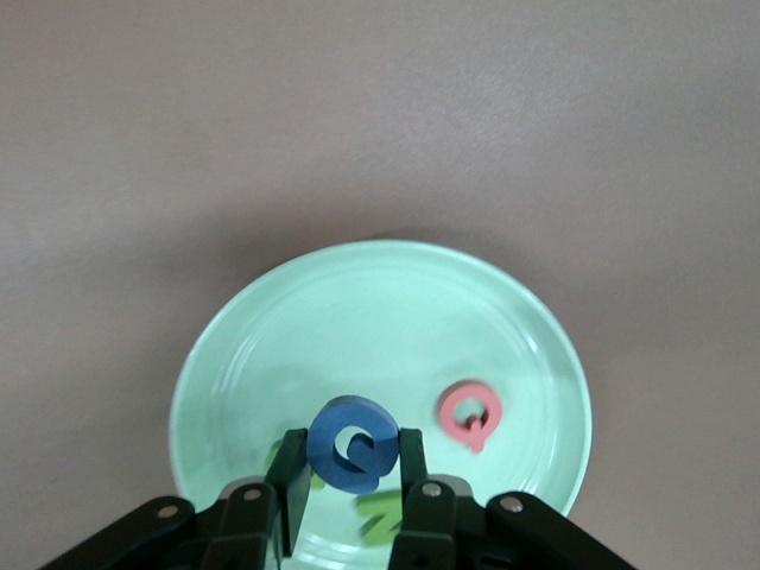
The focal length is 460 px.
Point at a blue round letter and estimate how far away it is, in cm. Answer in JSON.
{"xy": [353, 444], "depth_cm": 15.1}
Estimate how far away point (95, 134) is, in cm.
20.8
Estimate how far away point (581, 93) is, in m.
0.207
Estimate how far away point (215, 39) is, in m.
0.200
